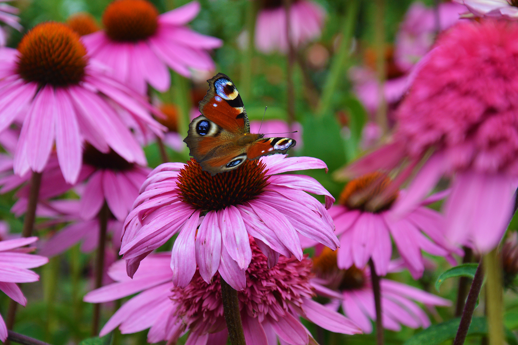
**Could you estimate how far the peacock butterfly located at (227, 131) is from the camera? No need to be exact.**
317 millimetres

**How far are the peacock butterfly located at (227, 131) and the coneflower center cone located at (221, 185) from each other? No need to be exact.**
64 millimetres

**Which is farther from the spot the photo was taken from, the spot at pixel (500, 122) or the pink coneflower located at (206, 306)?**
The pink coneflower located at (206, 306)

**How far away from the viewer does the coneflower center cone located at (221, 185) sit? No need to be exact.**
258 millimetres

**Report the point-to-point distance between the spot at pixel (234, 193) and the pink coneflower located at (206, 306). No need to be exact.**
43 millimetres

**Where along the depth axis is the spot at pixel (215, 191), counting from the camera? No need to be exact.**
257 millimetres

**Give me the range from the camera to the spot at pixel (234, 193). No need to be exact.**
260 millimetres

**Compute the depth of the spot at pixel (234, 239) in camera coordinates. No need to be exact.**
238 millimetres

